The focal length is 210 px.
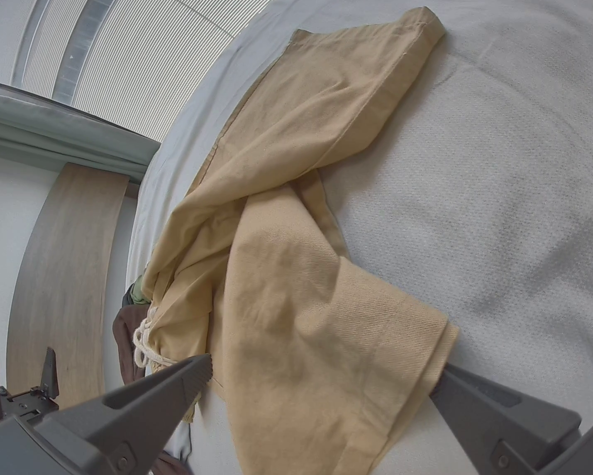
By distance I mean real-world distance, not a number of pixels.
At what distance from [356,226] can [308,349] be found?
0.08 meters

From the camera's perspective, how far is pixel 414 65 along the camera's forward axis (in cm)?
10.8

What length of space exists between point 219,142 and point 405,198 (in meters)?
0.30

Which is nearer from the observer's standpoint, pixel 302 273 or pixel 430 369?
pixel 430 369

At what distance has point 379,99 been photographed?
0.380 feet

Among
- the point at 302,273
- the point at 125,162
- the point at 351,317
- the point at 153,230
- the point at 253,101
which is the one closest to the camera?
the point at 351,317

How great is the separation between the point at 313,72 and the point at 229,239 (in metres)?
0.19

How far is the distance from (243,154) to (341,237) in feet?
0.29

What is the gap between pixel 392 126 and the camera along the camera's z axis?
12.7 cm

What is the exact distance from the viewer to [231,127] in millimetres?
294

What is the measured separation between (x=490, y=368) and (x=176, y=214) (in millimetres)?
226

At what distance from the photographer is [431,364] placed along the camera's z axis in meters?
0.07

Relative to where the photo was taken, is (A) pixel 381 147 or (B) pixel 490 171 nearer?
(B) pixel 490 171

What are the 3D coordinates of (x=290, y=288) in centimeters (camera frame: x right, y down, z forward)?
(-0.4, 2.8, 11.6)

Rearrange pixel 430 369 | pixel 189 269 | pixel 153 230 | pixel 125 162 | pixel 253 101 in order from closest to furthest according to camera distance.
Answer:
pixel 430 369, pixel 189 269, pixel 253 101, pixel 153 230, pixel 125 162

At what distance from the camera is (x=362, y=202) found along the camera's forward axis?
0.14 metres

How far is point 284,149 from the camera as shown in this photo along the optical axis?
0.13 metres

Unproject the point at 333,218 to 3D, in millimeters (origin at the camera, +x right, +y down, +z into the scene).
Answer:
(25, -13, 146)

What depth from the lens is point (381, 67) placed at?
129 millimetres

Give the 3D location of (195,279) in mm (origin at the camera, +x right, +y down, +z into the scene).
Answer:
(-101, 41, 202)

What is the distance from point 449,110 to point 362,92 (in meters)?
0.06

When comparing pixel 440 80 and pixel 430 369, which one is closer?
pixel 430 369

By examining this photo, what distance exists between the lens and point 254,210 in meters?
0.14
